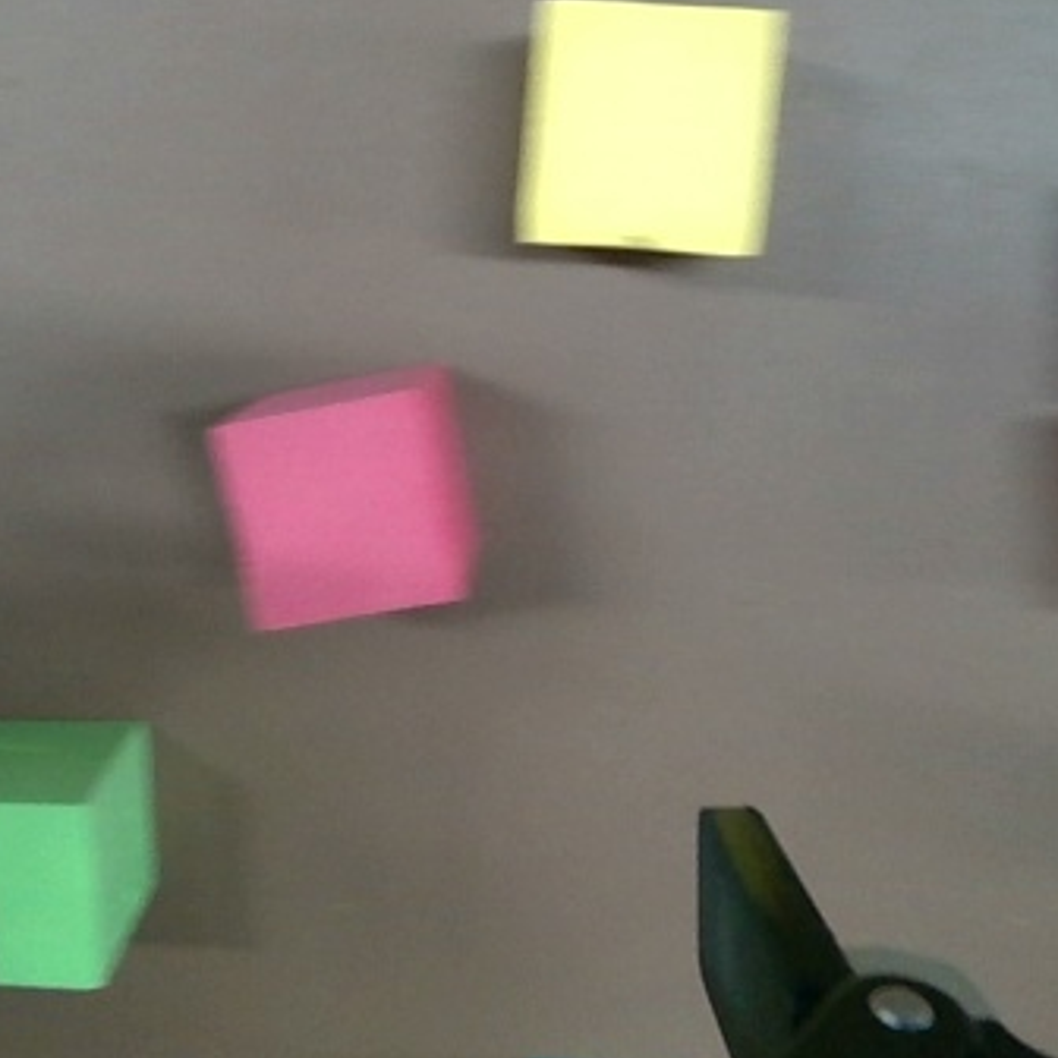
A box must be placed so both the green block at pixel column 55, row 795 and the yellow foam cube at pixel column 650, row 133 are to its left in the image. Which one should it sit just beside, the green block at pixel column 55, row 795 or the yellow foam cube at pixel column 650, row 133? the yellow foam cube
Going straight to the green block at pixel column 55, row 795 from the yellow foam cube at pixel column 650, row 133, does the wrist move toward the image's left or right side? left
